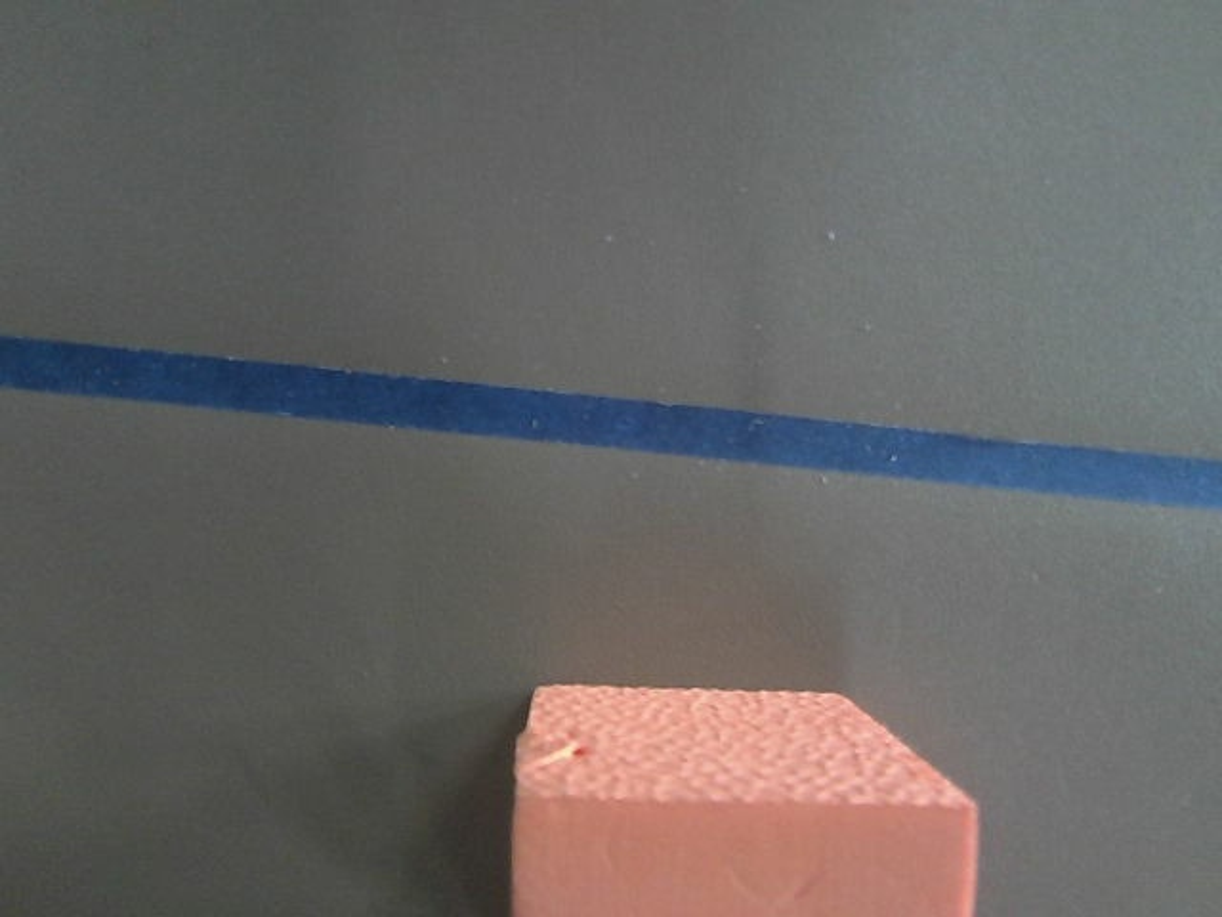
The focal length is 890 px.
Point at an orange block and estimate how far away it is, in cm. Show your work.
Position in the image: (669, 803)
Endpoints: (516, 801), (970, 801)
Span in pixels = 970 − 516 = 454 px
Real span ≈ 5.8 cm
Distance from the camera = focal length × real span ÷ span in pixels = 890 × 5.8 ÷ 454 = 11.4 cm
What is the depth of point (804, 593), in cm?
17.3
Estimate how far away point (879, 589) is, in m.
0.173
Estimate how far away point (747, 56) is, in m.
0.175
